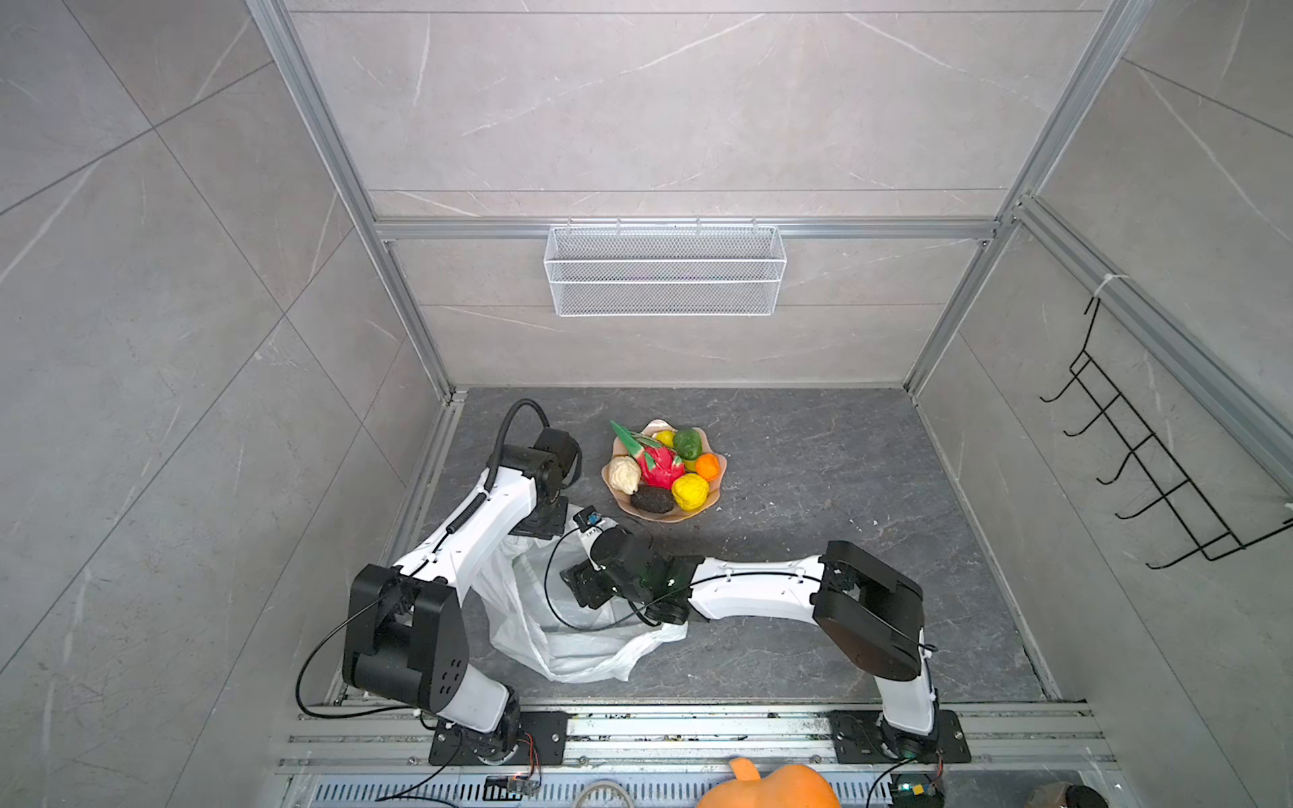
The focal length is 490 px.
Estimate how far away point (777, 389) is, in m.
1.219
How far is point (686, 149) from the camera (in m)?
0.832
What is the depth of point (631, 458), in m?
0.985
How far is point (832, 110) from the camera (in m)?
0.789
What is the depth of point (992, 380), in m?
1.004
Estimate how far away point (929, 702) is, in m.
0.600
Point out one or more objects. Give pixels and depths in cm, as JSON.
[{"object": "orange fruit", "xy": [708, 464], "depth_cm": 97.1}, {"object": "green avocado", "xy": [688, 440], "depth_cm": 98.8}, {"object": "orange pumpkin toy", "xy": [786, 786], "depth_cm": 65.1}, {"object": "pink scalloped bowl", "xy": [660, 425], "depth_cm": 106.7}, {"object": "black wire hook rack", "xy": [1213, 536], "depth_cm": 59.4}, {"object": "white wire mesh basket", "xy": [587, 279], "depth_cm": 95.2}]
